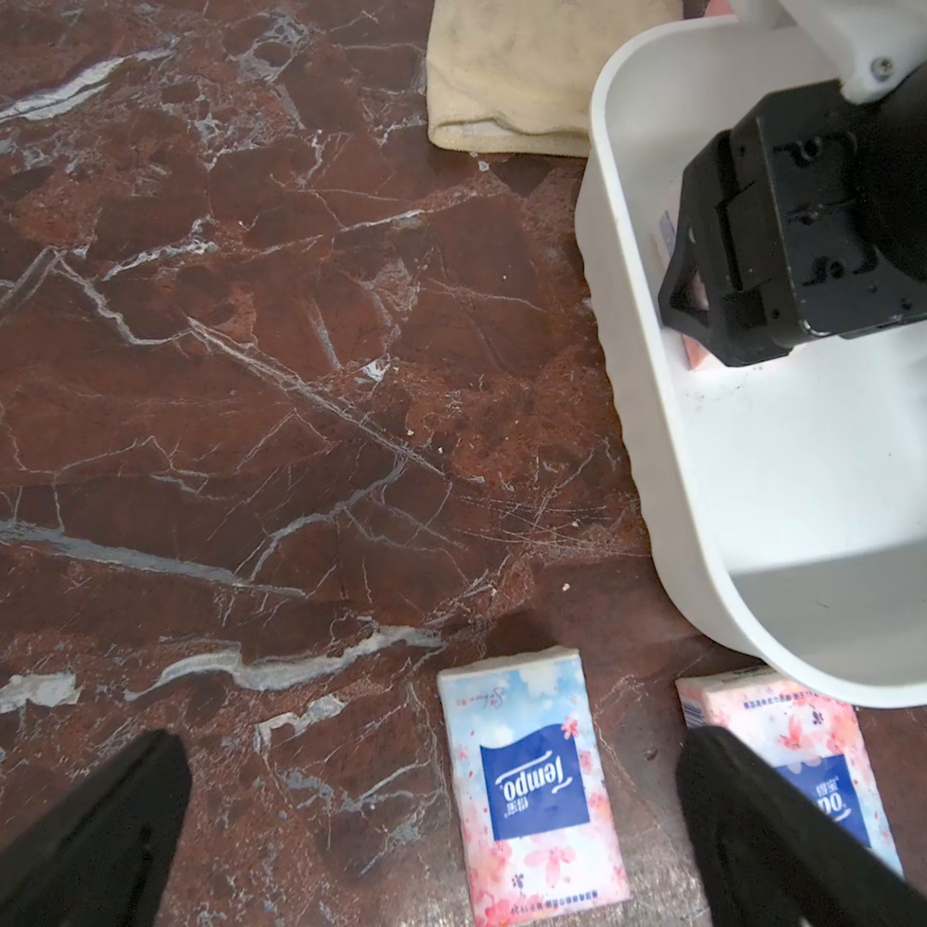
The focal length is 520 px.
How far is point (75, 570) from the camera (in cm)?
21.6
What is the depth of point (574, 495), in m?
0.228
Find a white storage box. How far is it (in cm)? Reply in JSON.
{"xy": [910, 494], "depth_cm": 22.9}
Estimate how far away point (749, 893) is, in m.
0.077
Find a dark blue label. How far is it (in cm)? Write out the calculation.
Position in the image: (534, 783)
Endpoints: (487, 790), (579, 772)
Size in the image = sqrt((579 - 487)^2 + (790 - 772)^2) = 94 px
True size ≈ 3.1 cm
Distance from the camera = focal length * true size / size in the image = 520 * 3.1 / 94 = 17.1 cm
